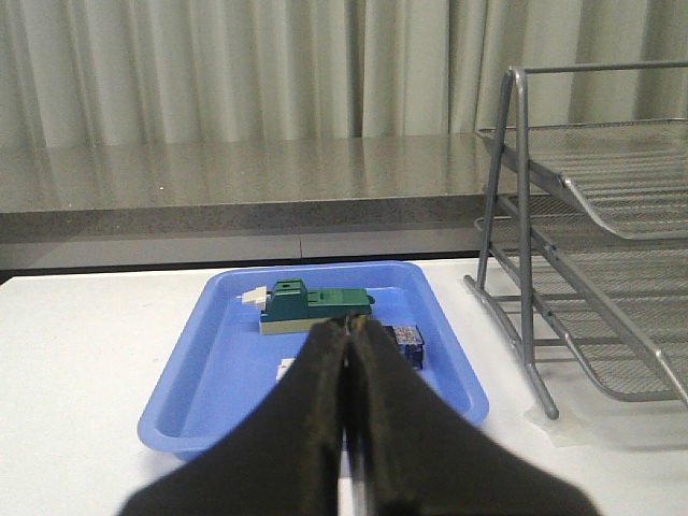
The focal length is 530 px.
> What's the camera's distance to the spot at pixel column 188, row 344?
Roughly 49.9 centimetres from the viewpoint.
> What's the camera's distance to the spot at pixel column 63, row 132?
Roughly 129.5 centimetres from the viewpoint.
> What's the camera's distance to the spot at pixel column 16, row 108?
Roughly 129.2 centimetres from the viewpoint.
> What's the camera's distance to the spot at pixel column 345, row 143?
Roughly 121.3 centimetres from the viewpoint.
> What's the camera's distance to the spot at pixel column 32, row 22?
Roughly 120.1 centimetres from the viewpoint.
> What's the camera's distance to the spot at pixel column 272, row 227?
Roughly 74.9 centimetres from the viewpoint.
